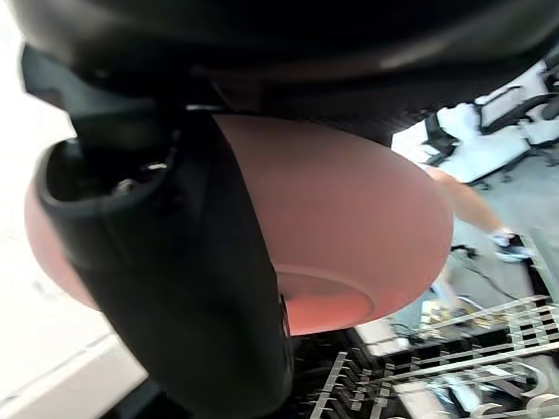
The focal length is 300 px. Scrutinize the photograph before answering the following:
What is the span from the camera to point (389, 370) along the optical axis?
19.75 inches

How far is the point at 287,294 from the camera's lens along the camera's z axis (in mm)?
99

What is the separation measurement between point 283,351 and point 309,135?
53mm

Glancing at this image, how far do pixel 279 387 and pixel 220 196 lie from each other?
5.4 cm

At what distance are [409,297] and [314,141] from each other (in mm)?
57

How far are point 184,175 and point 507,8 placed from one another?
0.055m

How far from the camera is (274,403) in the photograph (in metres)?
0.079

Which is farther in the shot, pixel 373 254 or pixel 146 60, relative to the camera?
pixel 373 254

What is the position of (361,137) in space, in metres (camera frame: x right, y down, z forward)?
(0.020, -0.017, 0.071)

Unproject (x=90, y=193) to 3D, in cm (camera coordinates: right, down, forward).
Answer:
(-3.2, -0.3, 5.4)

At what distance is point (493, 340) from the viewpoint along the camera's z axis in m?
0.413

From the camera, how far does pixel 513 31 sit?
0.149 ft

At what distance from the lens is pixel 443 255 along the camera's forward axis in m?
0.087

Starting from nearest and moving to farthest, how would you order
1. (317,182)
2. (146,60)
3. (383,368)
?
(146,60), (317,182), (383,368)

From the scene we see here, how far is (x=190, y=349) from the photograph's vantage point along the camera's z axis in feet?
0.210

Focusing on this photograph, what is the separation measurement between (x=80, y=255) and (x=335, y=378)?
1.757 feet

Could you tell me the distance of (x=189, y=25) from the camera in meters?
0.044

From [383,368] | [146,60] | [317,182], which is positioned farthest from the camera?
[383,368]

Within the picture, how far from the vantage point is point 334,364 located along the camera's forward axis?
0.522 m

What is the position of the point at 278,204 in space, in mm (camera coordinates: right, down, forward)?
(0, -1, 70)

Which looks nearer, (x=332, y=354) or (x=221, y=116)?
(x=221, y=116)

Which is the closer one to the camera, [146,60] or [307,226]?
[146,60]

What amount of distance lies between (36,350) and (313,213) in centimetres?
26.4
